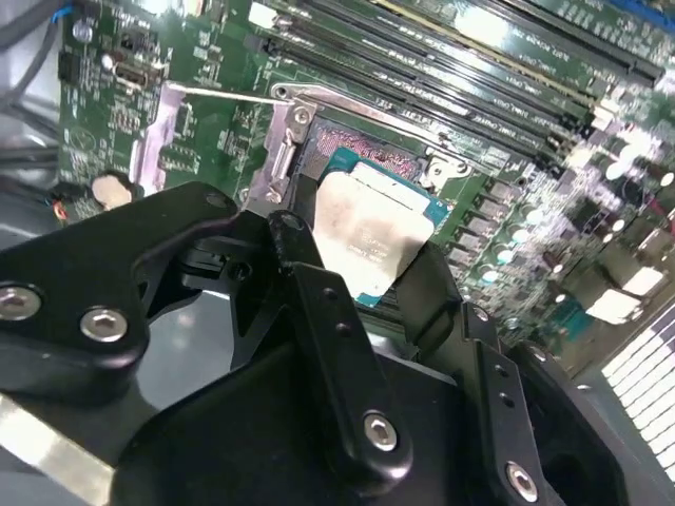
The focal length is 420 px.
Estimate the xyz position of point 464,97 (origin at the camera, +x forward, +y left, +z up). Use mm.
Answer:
(188, -58, 69)

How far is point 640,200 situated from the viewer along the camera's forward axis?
204 millimetres

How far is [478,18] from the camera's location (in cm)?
17.2

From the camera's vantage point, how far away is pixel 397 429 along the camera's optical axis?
0.216 feet

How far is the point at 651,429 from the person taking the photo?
19.3 centimetres

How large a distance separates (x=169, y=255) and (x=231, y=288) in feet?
0.080

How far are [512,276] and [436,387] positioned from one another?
174 mm

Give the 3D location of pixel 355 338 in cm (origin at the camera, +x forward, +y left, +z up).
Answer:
(8.0, -0.4, -1.7)

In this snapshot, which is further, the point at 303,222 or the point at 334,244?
the point at 334,244

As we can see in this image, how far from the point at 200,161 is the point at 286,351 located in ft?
0.514

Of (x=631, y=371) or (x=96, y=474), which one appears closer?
(x=96, y=474)

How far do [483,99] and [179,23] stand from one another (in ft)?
0.451

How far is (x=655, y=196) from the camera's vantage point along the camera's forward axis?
20.4 cm

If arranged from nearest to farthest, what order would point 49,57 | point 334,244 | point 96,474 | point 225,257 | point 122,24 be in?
point 96,474
point 225,257
point 334,244
point 122,24
point 49,57

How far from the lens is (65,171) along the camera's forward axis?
216 mm

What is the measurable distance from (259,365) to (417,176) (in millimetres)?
154

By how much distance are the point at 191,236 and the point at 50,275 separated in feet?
0.108

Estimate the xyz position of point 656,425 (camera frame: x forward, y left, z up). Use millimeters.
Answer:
(191, -148, -81)

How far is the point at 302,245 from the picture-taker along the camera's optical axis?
10.9 centimetres

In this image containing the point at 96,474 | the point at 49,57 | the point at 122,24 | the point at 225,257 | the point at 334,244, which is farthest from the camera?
the point at 49,57

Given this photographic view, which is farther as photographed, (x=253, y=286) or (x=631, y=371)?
(x=631, y=371)

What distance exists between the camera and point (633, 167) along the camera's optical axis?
203mm

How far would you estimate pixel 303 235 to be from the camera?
0.114 meters
